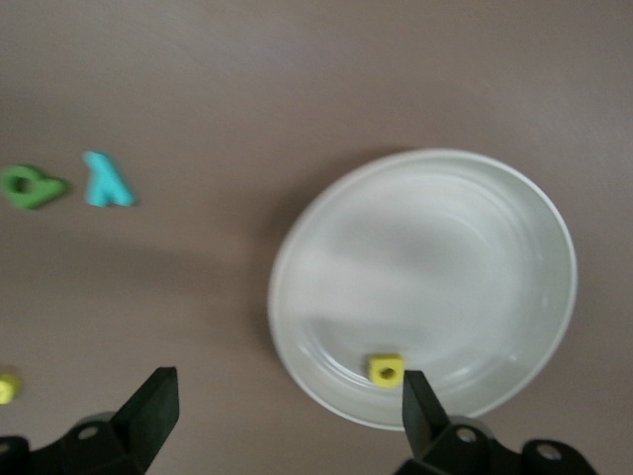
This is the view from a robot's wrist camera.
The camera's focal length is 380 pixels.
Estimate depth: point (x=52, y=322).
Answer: The depth is 26.4 centimeters.
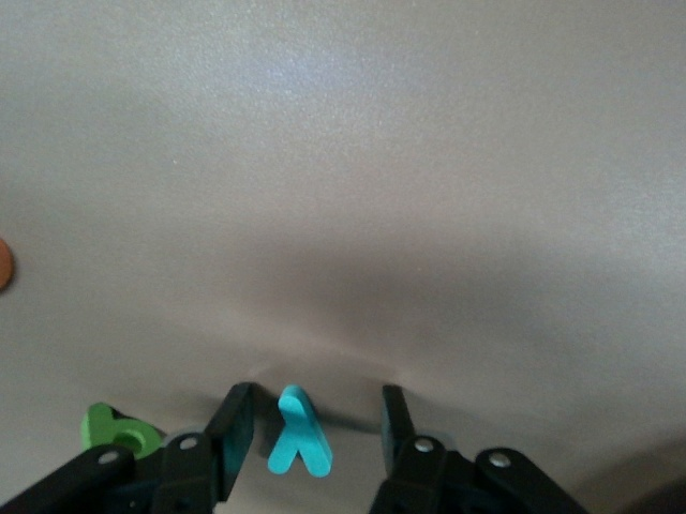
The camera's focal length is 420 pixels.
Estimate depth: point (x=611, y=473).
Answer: The depth is 15.4 centimeters.
